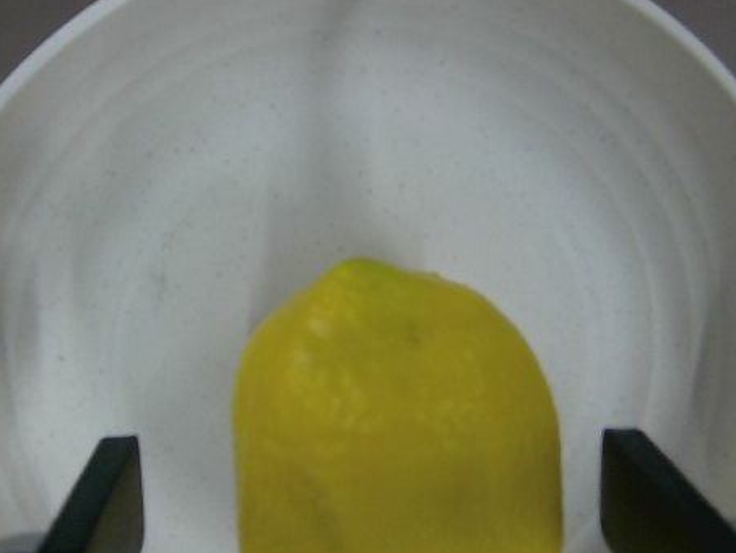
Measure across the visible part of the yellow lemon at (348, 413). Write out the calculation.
Real span: about 5.7 cm
Endpoints: (234, 413), (554, 413)
Span in pixels = 554 - 234 = 320 px
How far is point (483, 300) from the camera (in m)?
0.14
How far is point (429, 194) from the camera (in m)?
0.17
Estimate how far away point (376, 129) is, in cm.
17.1
